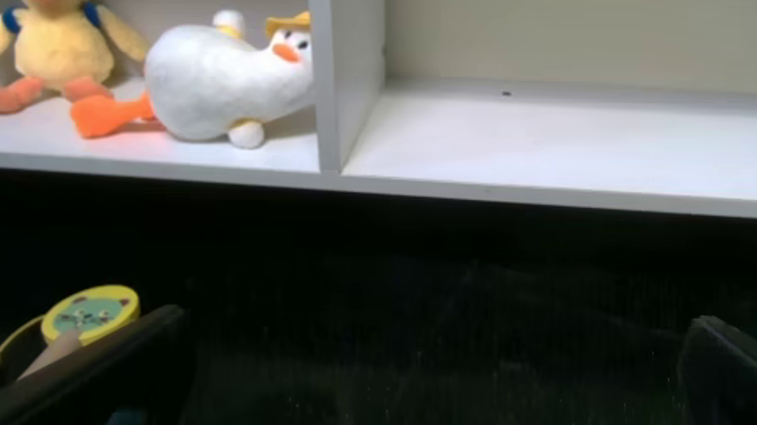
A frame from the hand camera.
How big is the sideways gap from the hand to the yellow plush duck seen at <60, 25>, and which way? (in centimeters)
Roughly 29.1 centimeters left for the yellow plush duck seen at <60, 25>.

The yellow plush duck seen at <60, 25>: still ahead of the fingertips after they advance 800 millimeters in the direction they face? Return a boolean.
false

